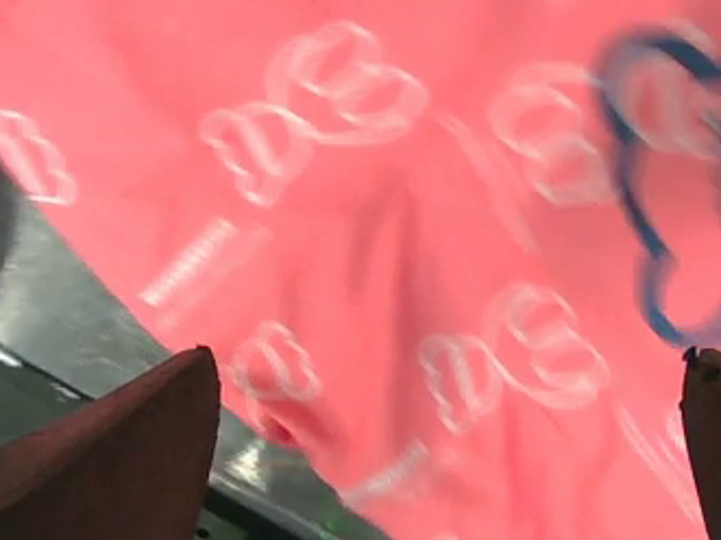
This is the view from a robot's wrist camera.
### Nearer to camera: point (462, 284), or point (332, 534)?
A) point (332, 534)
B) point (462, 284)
B

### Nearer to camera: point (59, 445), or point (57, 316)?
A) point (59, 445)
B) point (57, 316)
A

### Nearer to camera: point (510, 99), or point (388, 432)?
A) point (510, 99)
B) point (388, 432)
A

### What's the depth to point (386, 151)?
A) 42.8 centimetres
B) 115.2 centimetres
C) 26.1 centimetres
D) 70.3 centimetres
C

